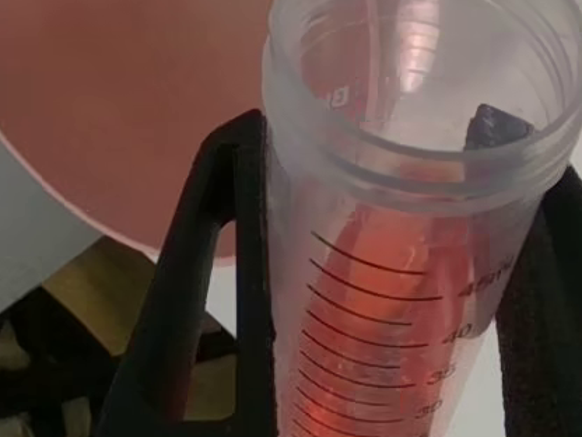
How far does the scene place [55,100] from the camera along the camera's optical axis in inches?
10.91

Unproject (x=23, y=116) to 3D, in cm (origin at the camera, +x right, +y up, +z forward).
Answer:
(-8.1, 3.1, 27.2)

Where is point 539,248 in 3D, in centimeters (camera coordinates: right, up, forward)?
(2.8, -0.3, 10.1)

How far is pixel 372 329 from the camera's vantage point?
0.11m

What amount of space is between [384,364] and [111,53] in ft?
0.65

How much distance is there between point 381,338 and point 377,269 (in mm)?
12

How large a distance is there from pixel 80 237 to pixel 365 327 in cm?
76.9

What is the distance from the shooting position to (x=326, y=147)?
0.09 meters

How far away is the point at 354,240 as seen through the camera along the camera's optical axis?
10.0cm

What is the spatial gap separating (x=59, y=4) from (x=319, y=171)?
8.16 inches

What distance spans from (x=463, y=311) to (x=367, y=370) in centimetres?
1.6

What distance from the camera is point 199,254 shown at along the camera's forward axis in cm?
10.3

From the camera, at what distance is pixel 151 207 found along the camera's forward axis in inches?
10.46

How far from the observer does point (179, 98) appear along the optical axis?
11.28 inches

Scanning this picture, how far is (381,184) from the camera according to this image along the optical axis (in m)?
0.09

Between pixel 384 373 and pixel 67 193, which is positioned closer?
pixel 384 373

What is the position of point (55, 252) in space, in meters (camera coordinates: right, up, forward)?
(-0.212, -0.030, 0.819)

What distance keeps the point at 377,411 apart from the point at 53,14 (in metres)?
0.20

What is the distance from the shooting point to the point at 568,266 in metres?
0.10
